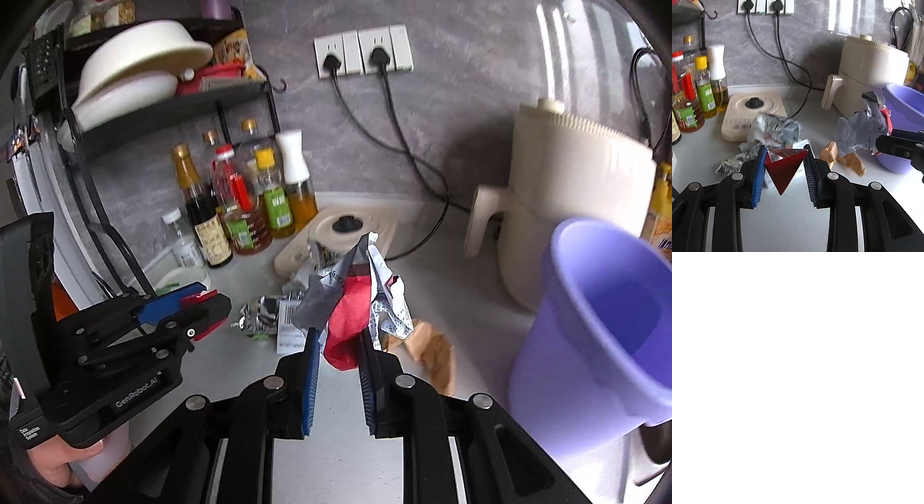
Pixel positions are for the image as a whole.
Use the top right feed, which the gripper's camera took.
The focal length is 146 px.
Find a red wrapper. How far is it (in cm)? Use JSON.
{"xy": [781, 170], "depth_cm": 10.3}
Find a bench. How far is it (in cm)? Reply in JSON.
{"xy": [784, 226], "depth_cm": 17.7}
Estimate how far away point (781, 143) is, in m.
0.27
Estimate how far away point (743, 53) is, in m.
0.44
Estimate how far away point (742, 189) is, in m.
0.07
